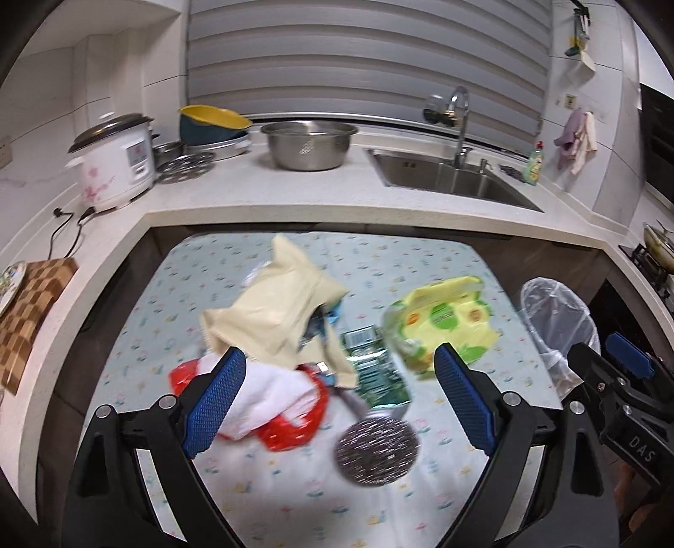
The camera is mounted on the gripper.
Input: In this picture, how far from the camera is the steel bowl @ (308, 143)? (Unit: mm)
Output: It's about 577 millimetres away.
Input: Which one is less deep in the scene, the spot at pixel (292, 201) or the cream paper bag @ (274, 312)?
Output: The cream paper bag @ (274, 312) is closest.
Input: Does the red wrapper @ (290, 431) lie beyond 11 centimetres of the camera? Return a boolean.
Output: True
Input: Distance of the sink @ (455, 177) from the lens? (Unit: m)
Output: I'd say 0.912 metres.
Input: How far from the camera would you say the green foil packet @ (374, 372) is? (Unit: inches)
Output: Roughly 11.0 inches.
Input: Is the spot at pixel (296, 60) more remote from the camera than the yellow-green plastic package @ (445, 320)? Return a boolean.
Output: True
